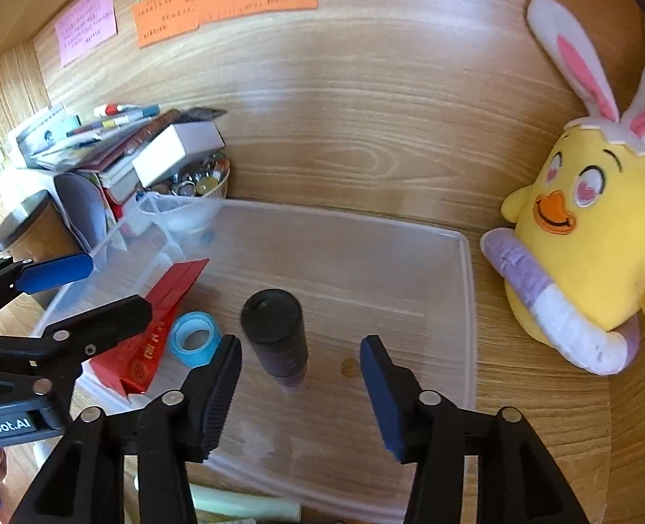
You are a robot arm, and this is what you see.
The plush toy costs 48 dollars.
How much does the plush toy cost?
The plush toy costs 48 dollars.
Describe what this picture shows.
Black gripper jaws reach over a clear plastic bin holding a few small items on a wooden surface, with a yellow plush toy wearing bunny ears on the right and a cluttered container on the left.
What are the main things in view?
Clear bin, red packet, blue tape roll, black cylinder, plush toy, sticky notes, gripper
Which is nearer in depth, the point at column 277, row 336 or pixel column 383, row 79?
the point at column 277, row 336
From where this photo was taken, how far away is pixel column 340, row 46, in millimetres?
Roughly 196 millimetres from the viewpoint.
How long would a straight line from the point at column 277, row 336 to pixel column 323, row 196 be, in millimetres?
Looks like 227 millimetres.
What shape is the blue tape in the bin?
A round ring
